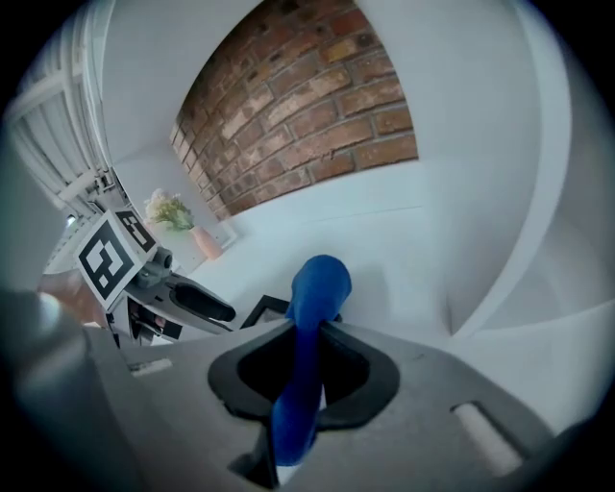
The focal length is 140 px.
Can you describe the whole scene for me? A gripper with dark jaws holds a blue object above a white surface, in a view bent by a wide-angle lens. Behind it are white walls and a section of exposed brick. At the left are another gripper-like device with black-and-white square markers, and pale flowers in a pinkish vase.
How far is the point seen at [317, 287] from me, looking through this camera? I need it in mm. 112 mm.
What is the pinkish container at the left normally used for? Holding flowers
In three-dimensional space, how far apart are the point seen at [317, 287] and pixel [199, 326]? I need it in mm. 127 mm.
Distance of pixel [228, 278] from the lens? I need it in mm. 303 mm.
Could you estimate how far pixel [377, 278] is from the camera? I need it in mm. 158 mm.
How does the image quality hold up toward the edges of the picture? The view is strongly curved by a wide-angle lens, with dark corners and blur near the edges.
